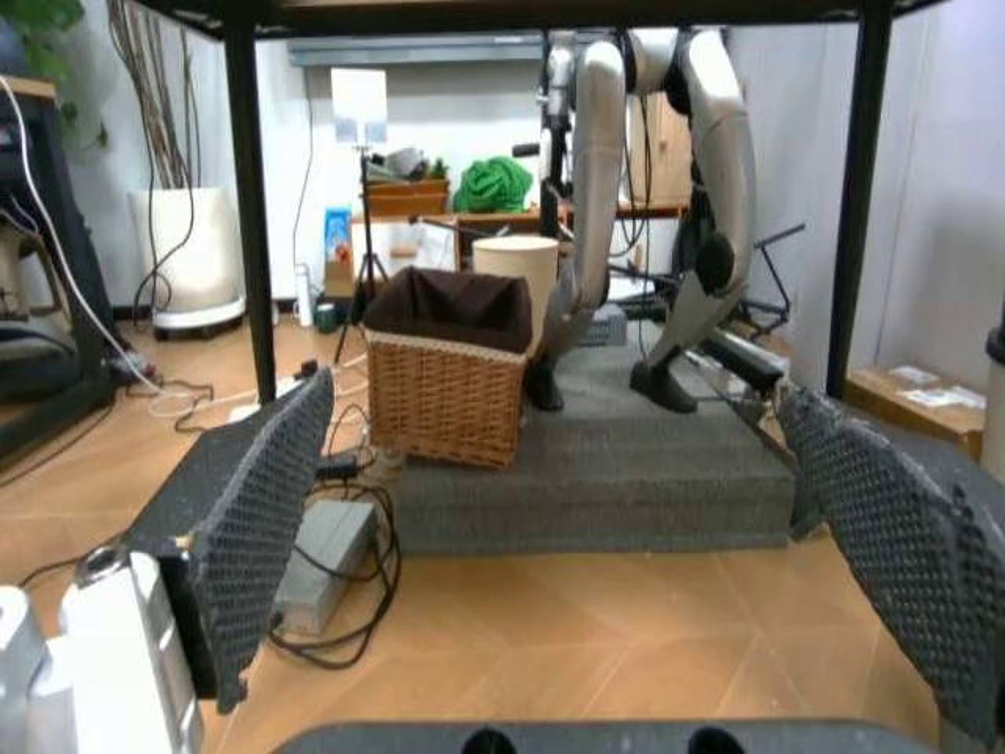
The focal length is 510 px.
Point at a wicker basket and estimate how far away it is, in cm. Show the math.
Pixel: (445, 399)
Edge pixels: (369, 389), (518, 411)
Apparent size = √((518 − 369)² + (411 − 389)²) = 151 px
Actual size ≈ 29.1 cm
Distance = focal length × actual size ÷ apparent size = 510 × 29.1 ÷ 151 = 98.3 cm
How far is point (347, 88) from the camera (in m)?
1.946
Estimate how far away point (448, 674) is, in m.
0.765
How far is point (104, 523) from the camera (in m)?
1.110
